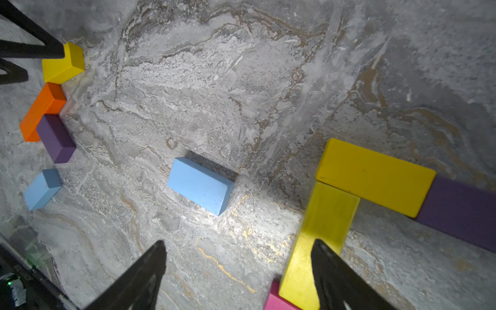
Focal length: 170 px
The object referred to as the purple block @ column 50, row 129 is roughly 66 millimeters long.
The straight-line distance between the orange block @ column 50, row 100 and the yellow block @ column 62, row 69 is 44 millimeters.
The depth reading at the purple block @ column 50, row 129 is 229 millimeters.
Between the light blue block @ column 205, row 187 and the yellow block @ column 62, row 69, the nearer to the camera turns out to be the light blue block.
